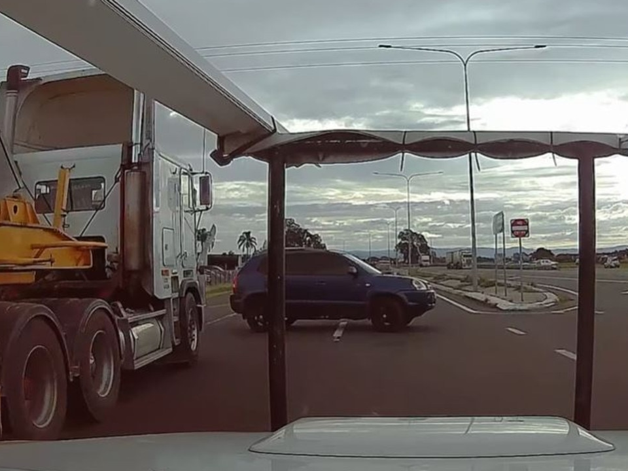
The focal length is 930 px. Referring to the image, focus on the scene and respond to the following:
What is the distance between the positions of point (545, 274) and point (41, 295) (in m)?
54.4

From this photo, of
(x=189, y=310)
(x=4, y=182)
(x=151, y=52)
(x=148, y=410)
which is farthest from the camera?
(x=189, y=310)

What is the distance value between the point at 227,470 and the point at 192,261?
1135cm

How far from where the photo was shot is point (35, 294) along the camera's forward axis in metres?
10.2

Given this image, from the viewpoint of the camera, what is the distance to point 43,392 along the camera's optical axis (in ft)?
26.6

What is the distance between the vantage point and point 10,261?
8033 mm

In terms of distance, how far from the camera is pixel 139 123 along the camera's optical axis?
1147cm

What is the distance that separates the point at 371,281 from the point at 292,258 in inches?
71.6

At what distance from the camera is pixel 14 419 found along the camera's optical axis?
7303 mm

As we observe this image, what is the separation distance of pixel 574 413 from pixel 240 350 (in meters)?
9.19

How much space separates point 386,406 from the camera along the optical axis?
398 inches

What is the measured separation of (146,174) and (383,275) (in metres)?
9.41

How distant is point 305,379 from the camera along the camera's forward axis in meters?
12.3

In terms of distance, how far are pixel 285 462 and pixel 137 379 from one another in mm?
10274

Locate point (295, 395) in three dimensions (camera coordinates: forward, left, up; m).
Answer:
(10.99, 0.22, -1.88)

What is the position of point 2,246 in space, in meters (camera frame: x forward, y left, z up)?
(7.93, 2.65, -0.09)

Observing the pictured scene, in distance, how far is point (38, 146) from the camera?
462 inches

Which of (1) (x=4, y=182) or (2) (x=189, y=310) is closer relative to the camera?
(1) (x=4, y=182)

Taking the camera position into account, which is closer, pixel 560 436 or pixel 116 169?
pixel 560 436

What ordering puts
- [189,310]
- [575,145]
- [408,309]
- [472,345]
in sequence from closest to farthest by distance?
[575,145], [189,310], [472,345], [408,309]

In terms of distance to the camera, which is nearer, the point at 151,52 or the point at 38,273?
the point at 151,52

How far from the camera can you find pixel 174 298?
42.1 ft

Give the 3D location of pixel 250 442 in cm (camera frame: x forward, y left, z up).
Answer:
(335, 23, -74)
